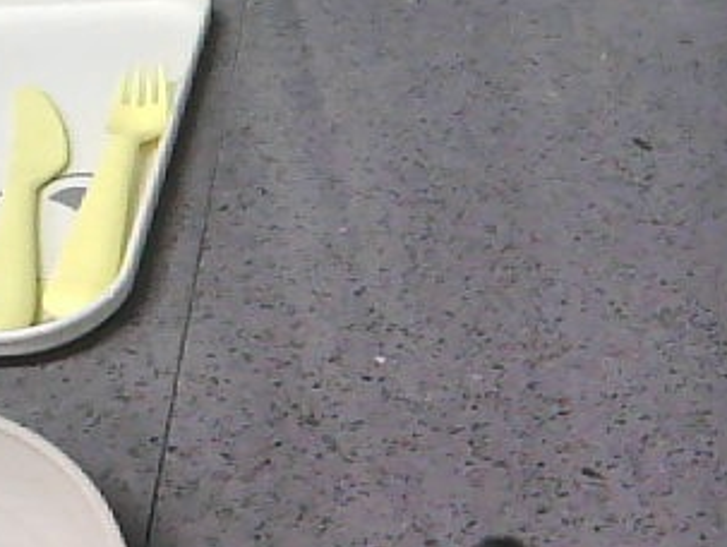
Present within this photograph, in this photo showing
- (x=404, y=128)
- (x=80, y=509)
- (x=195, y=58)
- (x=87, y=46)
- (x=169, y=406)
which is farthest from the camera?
(x=87, y=46)

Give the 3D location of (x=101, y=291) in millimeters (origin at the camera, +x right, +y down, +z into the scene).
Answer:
(-87, 6, 403)

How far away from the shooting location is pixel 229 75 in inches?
21.35

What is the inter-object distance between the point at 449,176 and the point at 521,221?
0.137 feet

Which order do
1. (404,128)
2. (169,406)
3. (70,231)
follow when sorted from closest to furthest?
(169,406)
(70,231)
(404,128)

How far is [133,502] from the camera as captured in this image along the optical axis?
34.2cm

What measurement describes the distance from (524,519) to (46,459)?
0.129 m

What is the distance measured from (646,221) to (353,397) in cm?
13.4

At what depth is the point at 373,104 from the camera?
51.2cm

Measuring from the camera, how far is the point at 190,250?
43.6cm

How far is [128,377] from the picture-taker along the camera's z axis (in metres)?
0.385

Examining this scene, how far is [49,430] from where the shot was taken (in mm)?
370

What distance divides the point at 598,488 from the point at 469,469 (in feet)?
0.123

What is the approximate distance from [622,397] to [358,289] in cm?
10.3

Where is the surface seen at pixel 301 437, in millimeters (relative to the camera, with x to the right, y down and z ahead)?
(-19, 49, 355)

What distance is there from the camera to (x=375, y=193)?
1.496 feet

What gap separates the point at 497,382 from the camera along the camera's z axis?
365 mm

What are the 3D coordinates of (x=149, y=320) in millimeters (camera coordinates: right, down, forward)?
(-72, 16, 407)

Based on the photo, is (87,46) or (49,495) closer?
(49,495)

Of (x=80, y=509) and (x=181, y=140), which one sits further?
(x=181, y=140)

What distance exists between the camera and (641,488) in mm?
325

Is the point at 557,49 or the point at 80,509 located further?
the point at 557,49

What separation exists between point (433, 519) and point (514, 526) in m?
0.023
